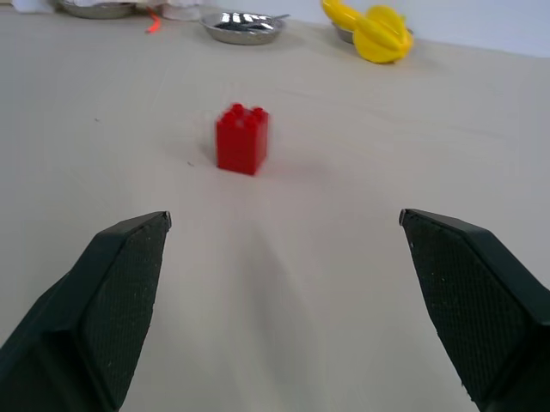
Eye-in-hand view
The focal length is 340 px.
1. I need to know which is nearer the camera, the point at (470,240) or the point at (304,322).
the point at (470,240)
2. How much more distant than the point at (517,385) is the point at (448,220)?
0.026 m
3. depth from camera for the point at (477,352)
0.068 m
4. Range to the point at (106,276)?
0.064 m
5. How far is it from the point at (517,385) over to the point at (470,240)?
0.028 m
